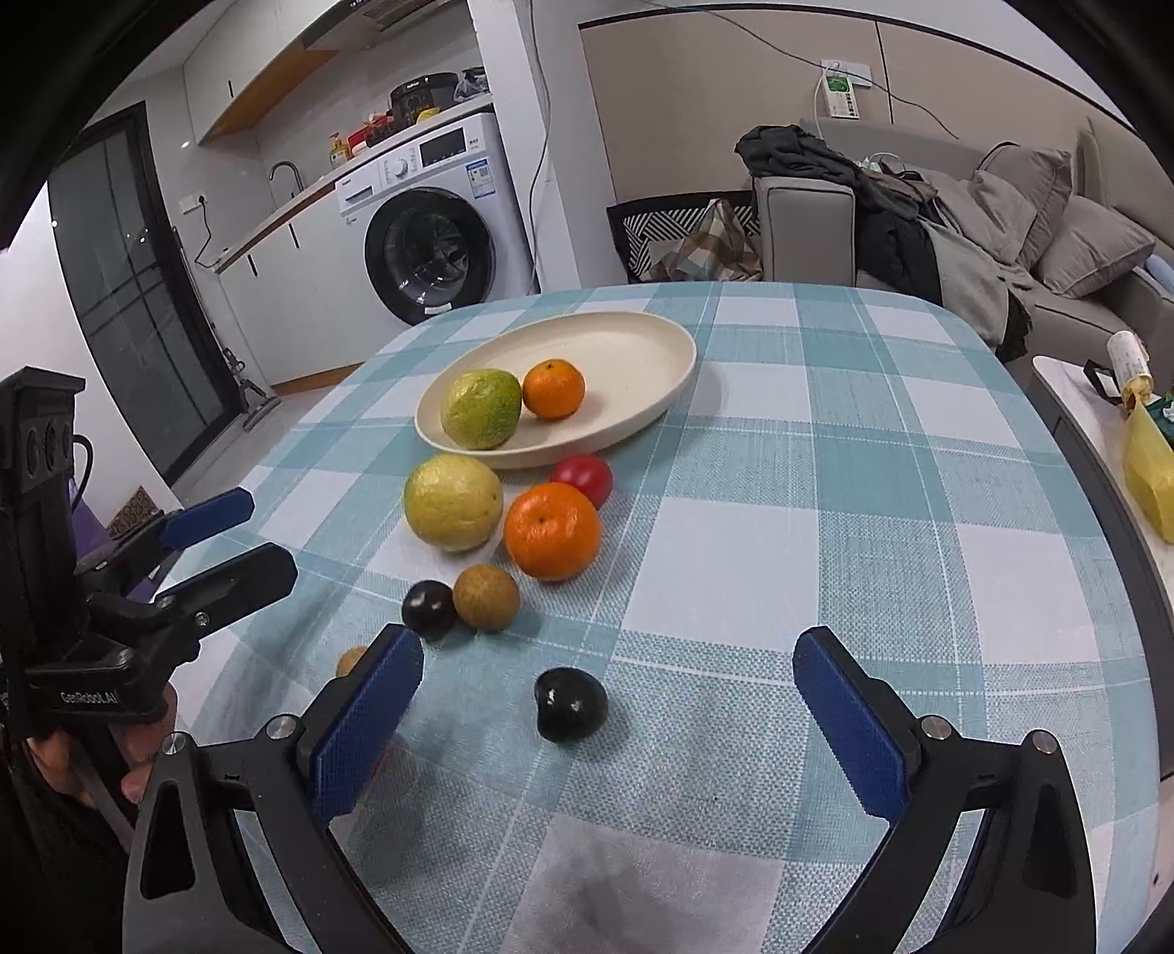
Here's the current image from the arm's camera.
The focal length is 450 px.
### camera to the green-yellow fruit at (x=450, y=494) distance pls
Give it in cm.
~19.1 cm

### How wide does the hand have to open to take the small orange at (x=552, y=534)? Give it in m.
~0.039 m

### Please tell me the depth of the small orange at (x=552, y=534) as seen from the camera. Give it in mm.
~177 mm

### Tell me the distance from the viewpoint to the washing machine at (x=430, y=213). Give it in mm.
~1025 mm

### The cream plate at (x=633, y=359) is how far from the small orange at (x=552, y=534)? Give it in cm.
~19.6 cm

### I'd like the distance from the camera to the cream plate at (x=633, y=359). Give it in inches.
~12.8 in

